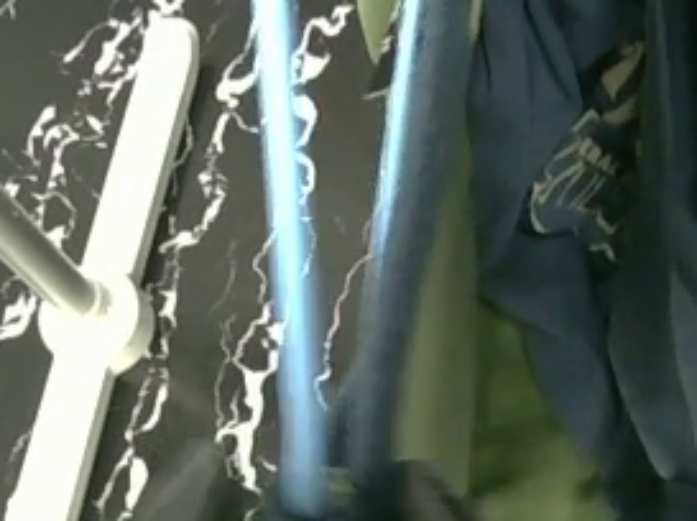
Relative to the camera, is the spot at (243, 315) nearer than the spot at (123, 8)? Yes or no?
Yes.
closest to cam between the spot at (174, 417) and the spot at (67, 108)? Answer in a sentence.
The spot at (174, 417) is closer.
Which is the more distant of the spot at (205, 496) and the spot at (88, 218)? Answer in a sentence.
The spot at (88, 218) is the more distant one.
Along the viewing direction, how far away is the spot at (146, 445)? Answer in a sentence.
I'd estimate 52.9 cm.
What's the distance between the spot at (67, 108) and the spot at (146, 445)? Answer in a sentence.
That's roughly 22.4 cm.
